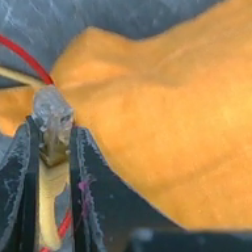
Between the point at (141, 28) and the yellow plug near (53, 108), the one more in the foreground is the yellow plug near (53, 108).
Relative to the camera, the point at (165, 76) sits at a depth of 334mm.
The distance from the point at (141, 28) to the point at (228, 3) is 76mm.
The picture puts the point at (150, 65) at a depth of 352mm.
